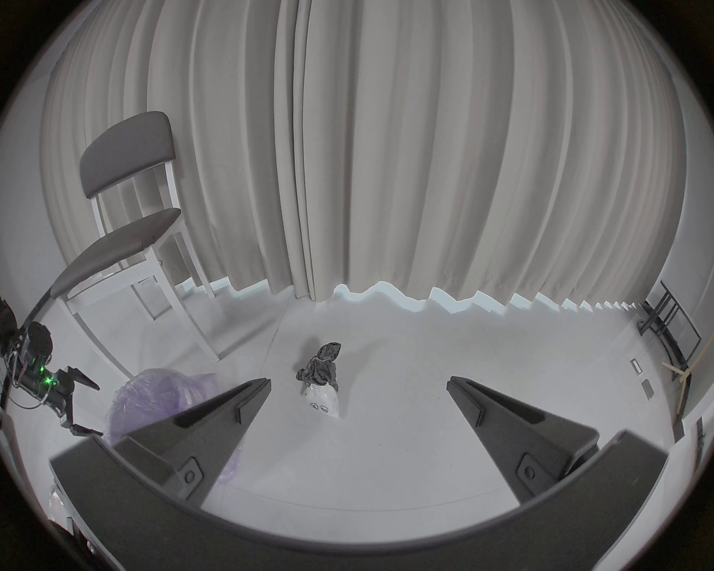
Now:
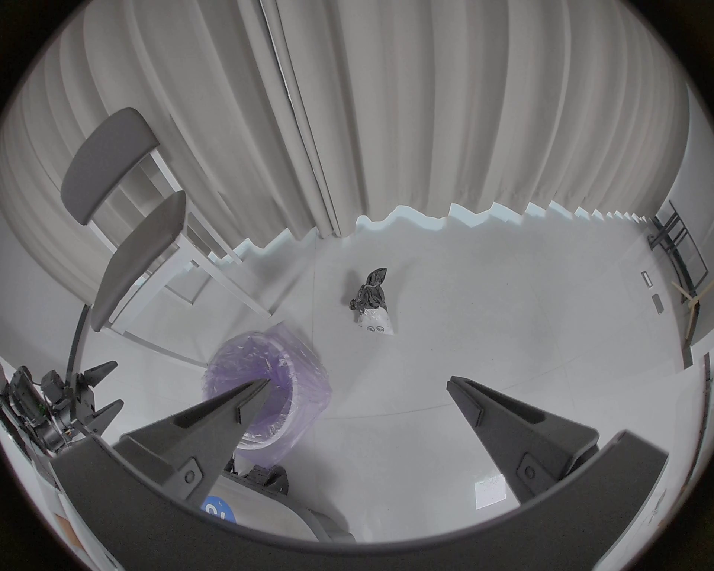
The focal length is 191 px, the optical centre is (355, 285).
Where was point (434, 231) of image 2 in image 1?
[411, 313]
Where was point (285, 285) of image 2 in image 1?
[244, 334]
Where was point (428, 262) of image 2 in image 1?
[397, 345]
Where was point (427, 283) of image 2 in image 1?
[391, 367]
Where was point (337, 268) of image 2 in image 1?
[301, 331]
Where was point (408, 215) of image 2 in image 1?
[389, 292]
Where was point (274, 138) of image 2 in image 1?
[273, 189]
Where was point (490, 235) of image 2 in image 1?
[469, 325]
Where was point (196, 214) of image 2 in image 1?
[185, 236]
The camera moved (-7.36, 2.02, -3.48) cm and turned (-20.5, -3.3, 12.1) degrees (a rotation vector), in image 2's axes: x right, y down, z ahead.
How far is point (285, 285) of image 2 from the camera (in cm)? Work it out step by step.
In image 1: (244, 334)
Lens distortion: too large to triangulate
Depth by eye ≈ 72.0 cm
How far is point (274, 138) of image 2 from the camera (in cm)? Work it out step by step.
In image 1: (273, 189)
Lens distortion: too large to triangulate
Depth by eye ≈ 49.5 cm
